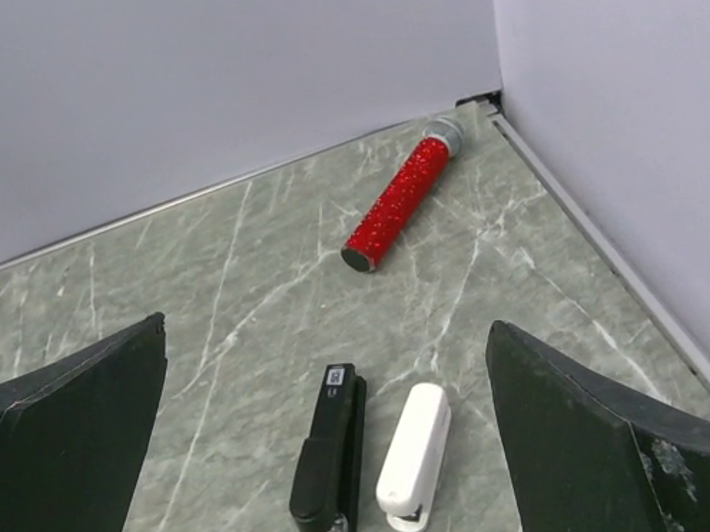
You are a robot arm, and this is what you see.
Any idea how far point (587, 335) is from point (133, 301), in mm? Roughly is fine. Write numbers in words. Five hundred one millimetres.
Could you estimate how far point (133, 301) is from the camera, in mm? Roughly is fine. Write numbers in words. Six hundred seventy-one millimetres.
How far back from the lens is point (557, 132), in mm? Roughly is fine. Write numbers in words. Six hundred thirty-nine millimetres.
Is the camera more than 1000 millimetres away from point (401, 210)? No.
